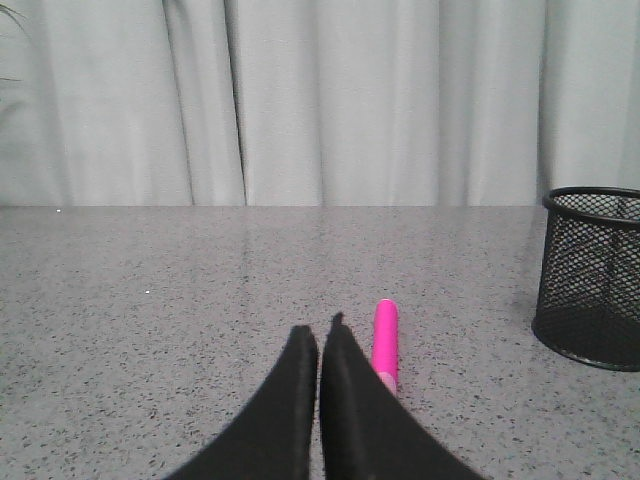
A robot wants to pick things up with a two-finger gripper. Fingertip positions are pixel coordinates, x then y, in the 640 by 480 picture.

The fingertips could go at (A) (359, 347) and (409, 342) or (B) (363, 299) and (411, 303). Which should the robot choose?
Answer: A

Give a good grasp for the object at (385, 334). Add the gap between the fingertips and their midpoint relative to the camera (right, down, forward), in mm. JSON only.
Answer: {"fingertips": [[356, 345], [414, 349]], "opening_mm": 37, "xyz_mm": [42, 84, 324]}

